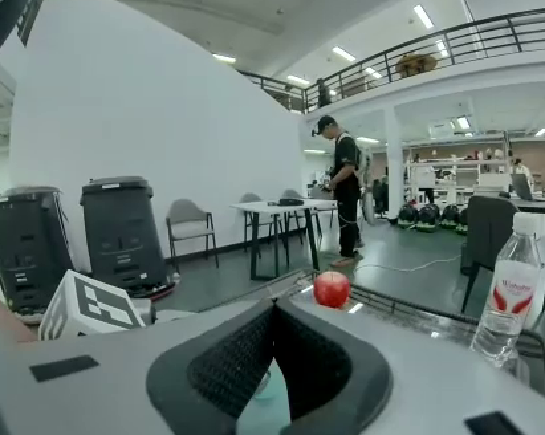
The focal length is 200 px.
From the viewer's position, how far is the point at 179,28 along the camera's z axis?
3978 mm

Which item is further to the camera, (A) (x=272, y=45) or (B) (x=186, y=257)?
(A) (x=272, y=45)

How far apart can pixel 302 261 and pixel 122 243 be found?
1776 millimetres

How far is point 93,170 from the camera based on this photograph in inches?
63.72

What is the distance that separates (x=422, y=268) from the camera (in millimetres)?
1713

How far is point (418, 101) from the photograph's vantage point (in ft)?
9.140

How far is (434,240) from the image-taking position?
233.9 centimetres

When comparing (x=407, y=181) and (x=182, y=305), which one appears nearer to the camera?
(x=182, y=305)

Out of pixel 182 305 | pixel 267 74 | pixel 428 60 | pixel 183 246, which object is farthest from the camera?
pixel 267 74

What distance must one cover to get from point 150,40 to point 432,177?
485.9cm

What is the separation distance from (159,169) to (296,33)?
217.69 inches

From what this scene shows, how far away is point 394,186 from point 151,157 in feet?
12.579

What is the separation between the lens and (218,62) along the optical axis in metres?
2.215

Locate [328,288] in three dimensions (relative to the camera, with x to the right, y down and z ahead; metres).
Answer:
(0.115, 0.149, 0.400)

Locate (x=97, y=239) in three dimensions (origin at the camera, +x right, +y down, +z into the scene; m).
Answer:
(-1.327, 0.187, 1.246)

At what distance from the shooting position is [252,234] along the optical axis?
176.5 cm

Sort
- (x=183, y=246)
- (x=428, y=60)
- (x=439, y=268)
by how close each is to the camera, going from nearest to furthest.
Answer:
(x=439, y=268) < (x=183, y=246) < (x=428, y=60)

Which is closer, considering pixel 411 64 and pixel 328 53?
pixel 411 64

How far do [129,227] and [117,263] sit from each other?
302mm

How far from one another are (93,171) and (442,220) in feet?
15.648

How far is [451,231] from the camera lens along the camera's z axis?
2.589 meters

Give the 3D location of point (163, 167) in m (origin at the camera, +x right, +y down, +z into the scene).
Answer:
(-1.225, -0.546, 2.052)

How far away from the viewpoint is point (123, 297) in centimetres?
14.8
